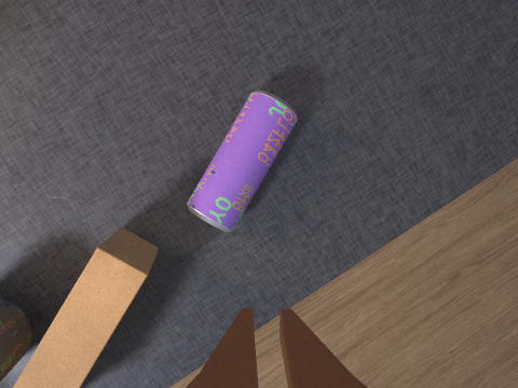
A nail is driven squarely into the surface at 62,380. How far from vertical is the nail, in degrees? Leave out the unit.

0

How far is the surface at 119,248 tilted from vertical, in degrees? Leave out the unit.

0

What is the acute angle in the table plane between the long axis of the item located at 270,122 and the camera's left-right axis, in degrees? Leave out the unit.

59

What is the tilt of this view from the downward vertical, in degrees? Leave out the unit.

11

